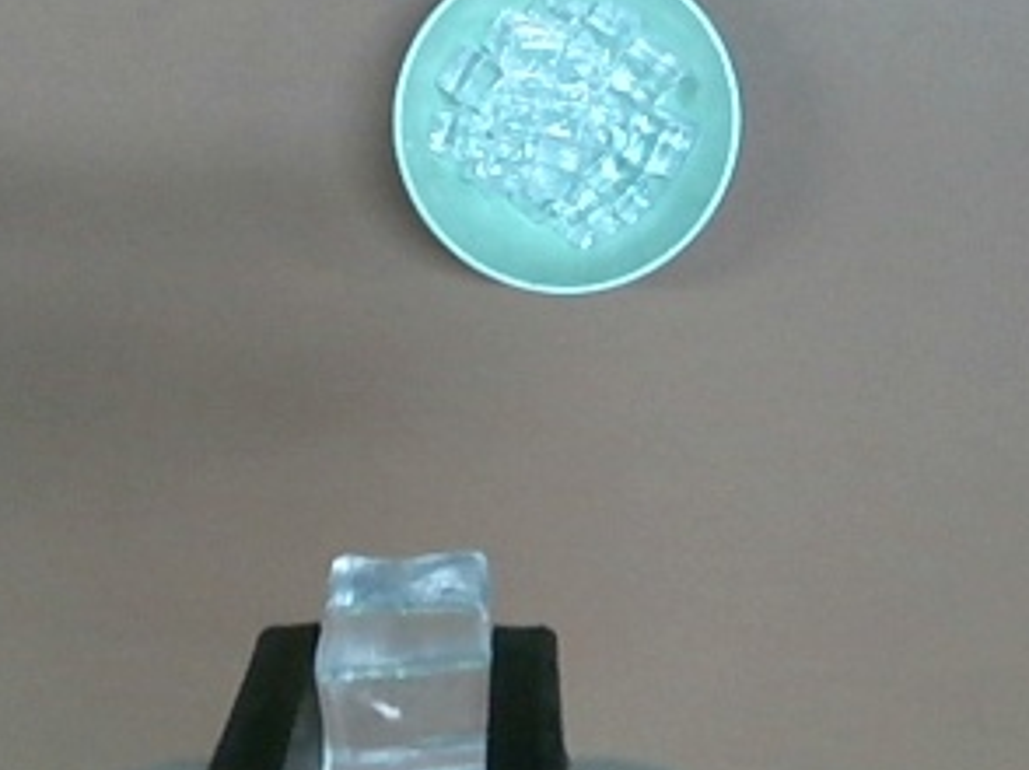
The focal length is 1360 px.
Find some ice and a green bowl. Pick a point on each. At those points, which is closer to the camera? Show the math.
Ice: at (404, 656), depth: about 14.3 cm
Green bowl: at (491, 236), depth: about 55.6 cm
Comparison: 14.3 < 55.6
Answer: ice
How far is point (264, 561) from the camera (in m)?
0.609
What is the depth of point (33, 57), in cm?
57.4
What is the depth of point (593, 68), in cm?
55.2
